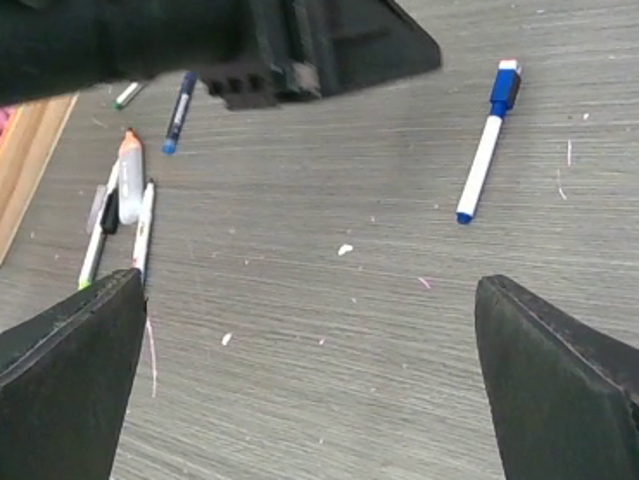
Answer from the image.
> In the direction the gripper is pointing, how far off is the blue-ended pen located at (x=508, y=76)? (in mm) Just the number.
251
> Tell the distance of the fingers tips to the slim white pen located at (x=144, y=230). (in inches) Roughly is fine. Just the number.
17
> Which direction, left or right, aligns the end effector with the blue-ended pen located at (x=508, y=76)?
right
